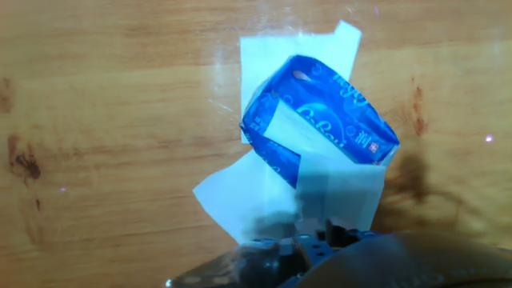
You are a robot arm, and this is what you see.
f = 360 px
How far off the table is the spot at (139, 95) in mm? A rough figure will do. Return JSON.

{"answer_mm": 0}

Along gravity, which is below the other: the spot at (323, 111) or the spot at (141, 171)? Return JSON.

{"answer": "spot at (141, 171)"}

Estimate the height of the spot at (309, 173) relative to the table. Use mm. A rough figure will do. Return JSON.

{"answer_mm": 42}

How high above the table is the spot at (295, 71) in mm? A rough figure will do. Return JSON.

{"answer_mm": 41}

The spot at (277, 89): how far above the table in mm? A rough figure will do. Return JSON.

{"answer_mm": 45}

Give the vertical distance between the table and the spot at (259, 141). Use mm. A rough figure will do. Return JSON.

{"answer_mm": 39}

